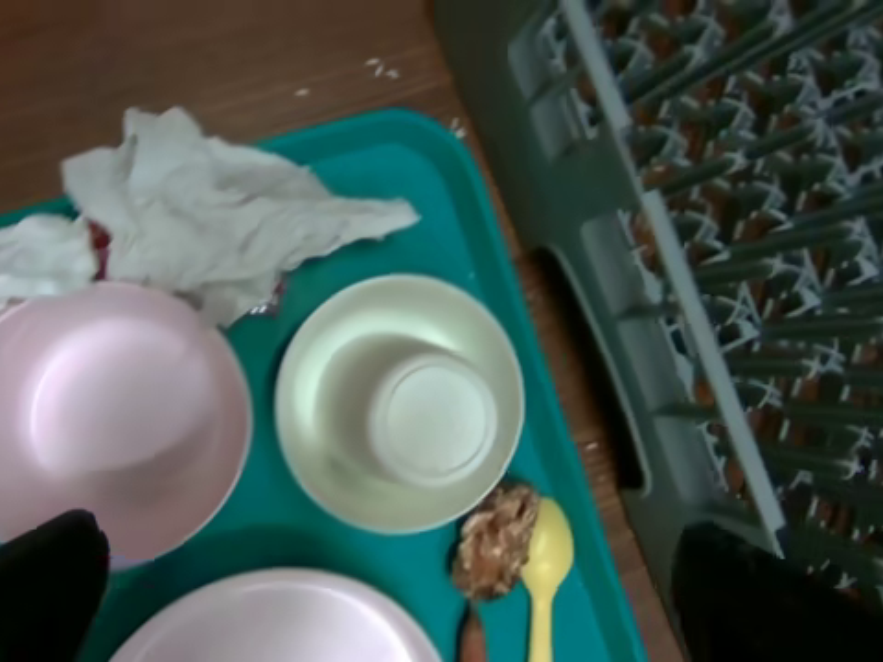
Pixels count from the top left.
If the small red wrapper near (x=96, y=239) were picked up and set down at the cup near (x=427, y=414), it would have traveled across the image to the right.
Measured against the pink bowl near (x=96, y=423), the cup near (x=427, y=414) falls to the right in the image.
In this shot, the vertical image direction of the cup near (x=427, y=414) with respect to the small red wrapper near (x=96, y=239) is down.
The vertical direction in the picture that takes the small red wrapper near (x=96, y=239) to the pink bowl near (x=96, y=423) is down.
